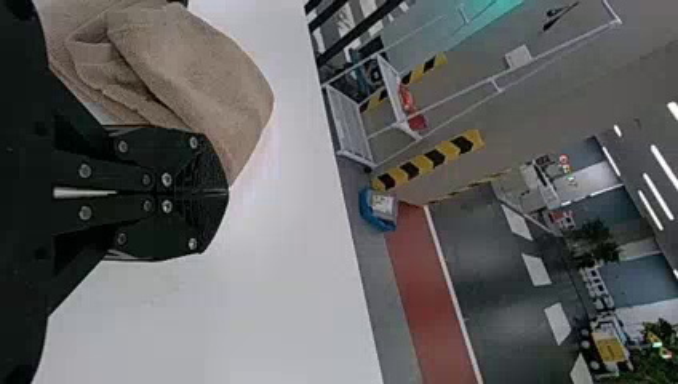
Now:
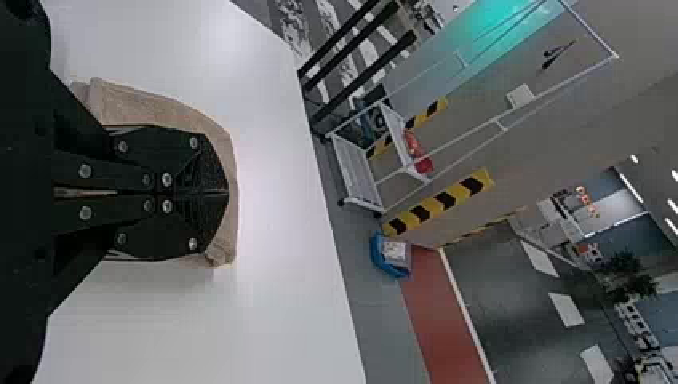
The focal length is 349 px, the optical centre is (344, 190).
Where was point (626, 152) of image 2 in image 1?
[611, 121]
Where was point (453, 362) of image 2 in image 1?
[430, 310]
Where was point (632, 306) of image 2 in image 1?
[595, 271]
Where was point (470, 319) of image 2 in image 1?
[448, 273]
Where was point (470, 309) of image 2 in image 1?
[449, 264]
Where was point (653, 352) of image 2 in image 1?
[608, 312]
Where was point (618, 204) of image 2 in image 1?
[596, 175]
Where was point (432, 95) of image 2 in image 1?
[430, 50]
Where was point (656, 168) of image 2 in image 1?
[637, 142]
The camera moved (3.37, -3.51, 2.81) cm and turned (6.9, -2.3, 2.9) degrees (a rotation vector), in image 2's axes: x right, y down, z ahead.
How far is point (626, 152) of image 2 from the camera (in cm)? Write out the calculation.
In image 1: (611, 121)
Lens distortion: small
Corrected for the turn = (611, 121) rotated by (-6.9, 2.3, -2.9) degrees = (626, 149)
Parallax in y = 149 - 152 = -3 px, too small to triangulate
Estimated depth ~ 219.3 cm
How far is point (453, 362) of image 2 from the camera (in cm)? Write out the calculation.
In image 1: (430, 310)
Lens distortion: small
Corrected for the turn = (430, 310) rotated by (-6.9, 2.3, -2.9) degrees = (457, 356)
Parallax in y = 356 - 362 = -6 px, too small to triangulate
Estimated depth ~ 228.5 cm
